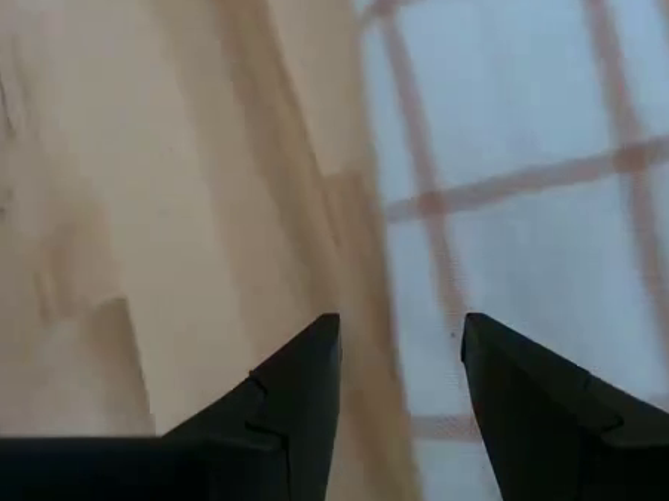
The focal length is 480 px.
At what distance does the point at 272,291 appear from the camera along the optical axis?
177mm

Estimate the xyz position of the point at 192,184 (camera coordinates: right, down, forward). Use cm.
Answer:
(-5.6, -2.6, 19.2)

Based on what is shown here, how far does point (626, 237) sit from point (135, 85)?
194 mm

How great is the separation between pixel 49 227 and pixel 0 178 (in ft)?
0.124

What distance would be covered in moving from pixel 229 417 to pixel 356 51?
15.0 cm

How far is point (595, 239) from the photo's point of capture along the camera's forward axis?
142mm

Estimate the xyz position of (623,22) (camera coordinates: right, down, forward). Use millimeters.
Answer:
(91, -71, 145)

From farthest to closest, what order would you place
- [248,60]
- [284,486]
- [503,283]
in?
1. [248,60]
2. [503,283]
3. [284,486]

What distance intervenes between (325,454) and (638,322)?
10.6 cm

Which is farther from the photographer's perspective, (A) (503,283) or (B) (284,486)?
(A) (503,283)

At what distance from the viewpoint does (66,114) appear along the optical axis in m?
0.215

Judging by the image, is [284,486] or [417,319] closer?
[284,486]

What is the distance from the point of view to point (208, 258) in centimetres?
18.7

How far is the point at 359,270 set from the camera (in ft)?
0.550

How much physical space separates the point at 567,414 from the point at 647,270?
99 mm

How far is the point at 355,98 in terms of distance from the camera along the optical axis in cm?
17.4

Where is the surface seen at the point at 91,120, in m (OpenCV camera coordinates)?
(-0.104, -0.056, 0.211)

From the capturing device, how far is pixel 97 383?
197 mm

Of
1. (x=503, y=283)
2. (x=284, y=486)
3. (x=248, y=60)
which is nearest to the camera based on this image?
(x=284, y=486)

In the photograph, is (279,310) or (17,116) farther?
(17,116)

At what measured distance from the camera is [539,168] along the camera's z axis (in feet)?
0.485

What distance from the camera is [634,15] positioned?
144 mm
